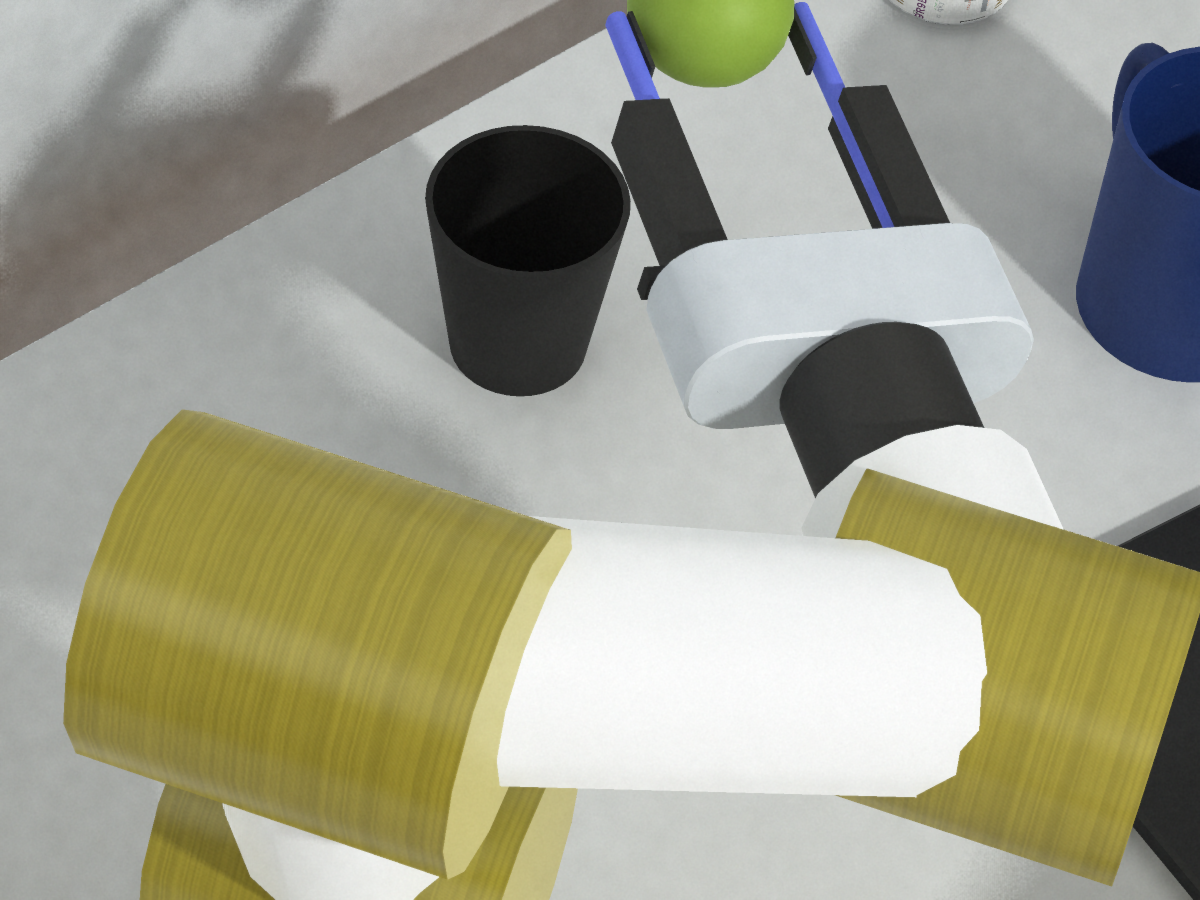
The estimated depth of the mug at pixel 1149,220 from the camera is 1.46 m.
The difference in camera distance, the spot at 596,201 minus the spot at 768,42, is 0.20 m.
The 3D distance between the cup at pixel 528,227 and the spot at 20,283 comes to 0.23 m.
